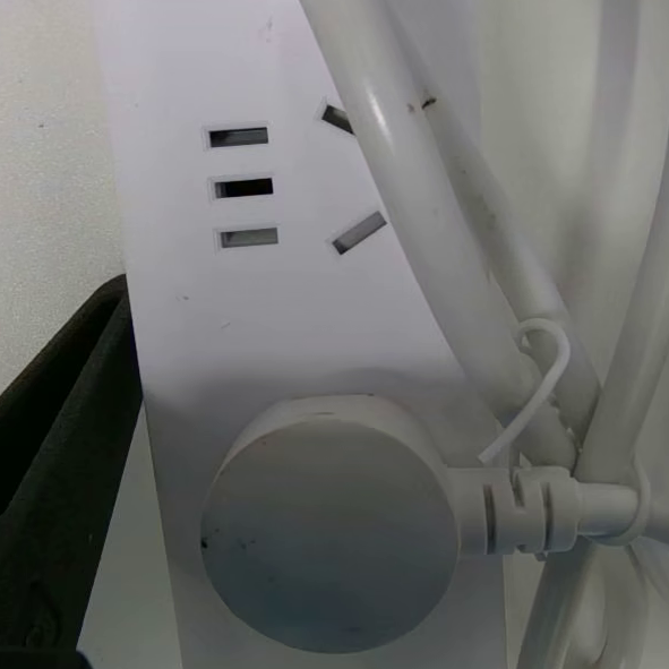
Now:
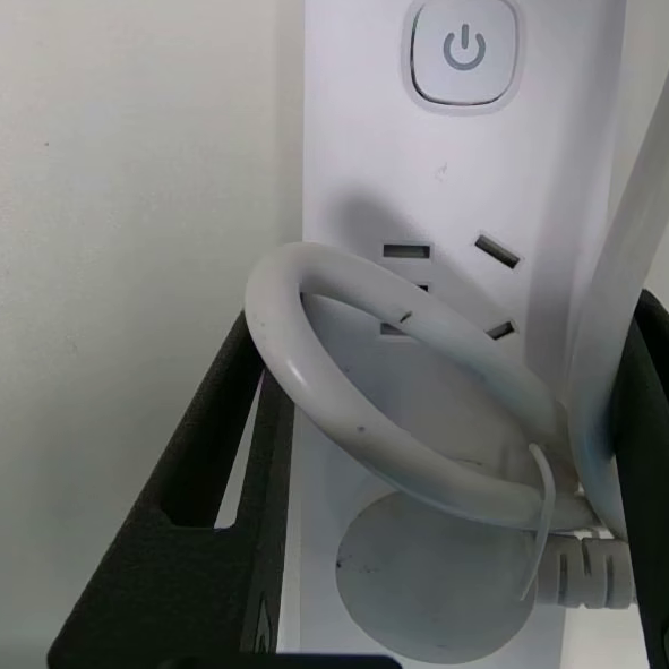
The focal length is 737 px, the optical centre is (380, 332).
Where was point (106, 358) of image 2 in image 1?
hidden
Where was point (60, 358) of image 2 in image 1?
hidden
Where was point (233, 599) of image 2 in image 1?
on the gripper
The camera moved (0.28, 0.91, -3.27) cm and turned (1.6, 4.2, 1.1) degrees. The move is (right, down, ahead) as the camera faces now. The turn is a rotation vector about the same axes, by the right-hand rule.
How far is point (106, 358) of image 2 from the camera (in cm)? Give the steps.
Match in image 1: hidden, so can't triangulate
Depth ≈ 16.2 cm
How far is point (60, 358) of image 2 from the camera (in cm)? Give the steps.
Match in image 1: hidden, so can't triangulate
Depth ≈ 16.1 cm
